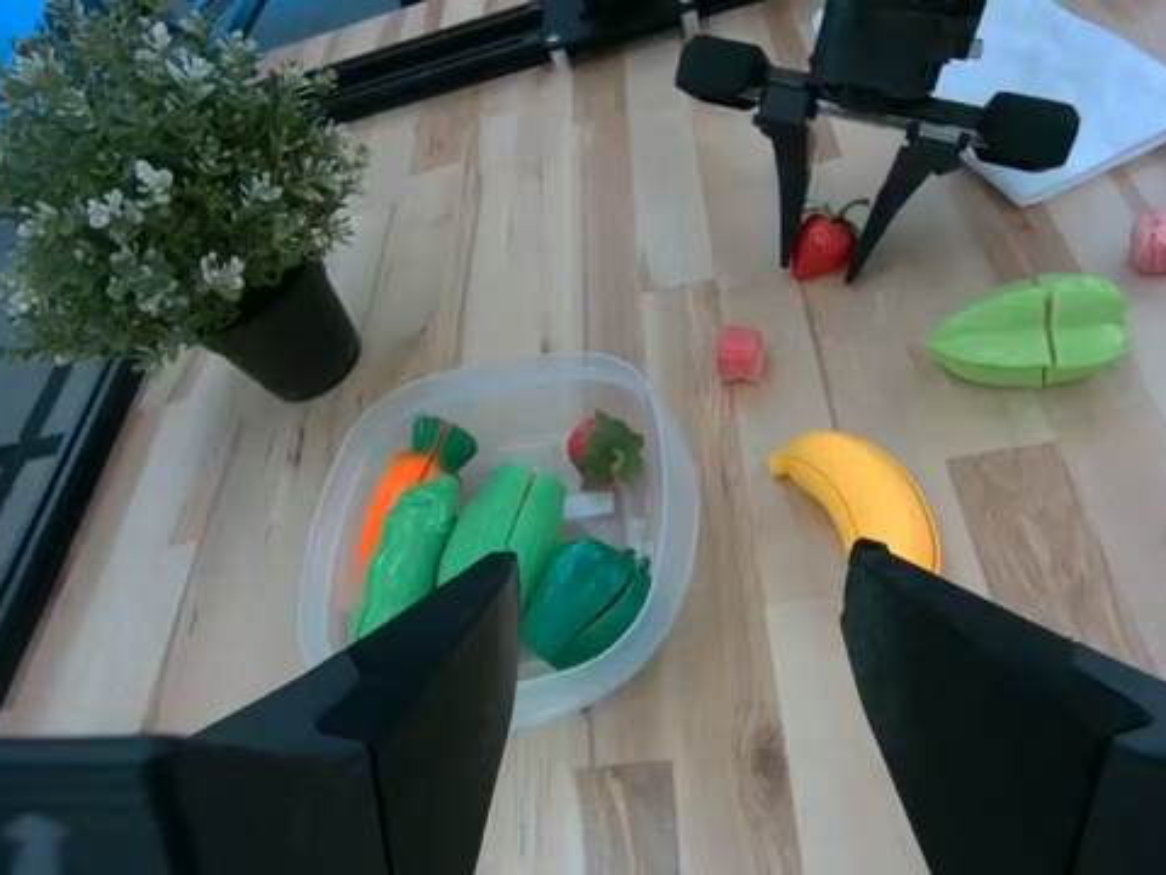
Operator: To pick up the small strawberry at pixel (601, 443), how wide is it across? Give it in inches.
Robot: 1.3 inches.
Operator: Can you tell how far the small strawberry at pixel (601, 443) is from the camera? Give it in inches.
Robot: 14.1 inches.
Operator: How far from the camera would you say the carrot at pixel (397, 482) is? Give it in inches.
Robot: 14.4 inches.
